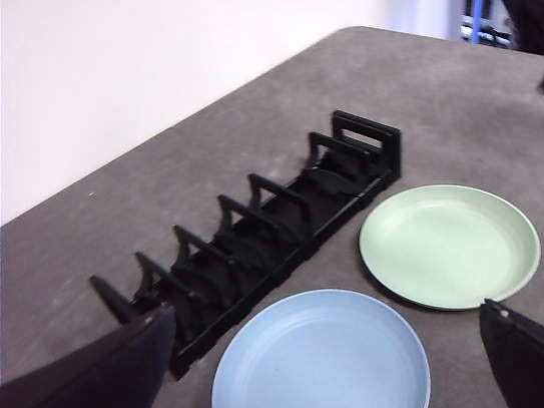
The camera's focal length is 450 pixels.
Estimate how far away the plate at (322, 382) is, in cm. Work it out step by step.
Physical size ≈ 20.0 cm
Edge pixels: (214, 377), (429, 377)
Apparent size = 429 - 214 = 215 px
Distance from the camera = focal length · physical size / apparent size = 450 · 20.0 / 215 = 41.9 cm
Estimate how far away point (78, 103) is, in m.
0.709
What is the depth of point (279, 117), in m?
0.824
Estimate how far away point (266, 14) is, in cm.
92.9
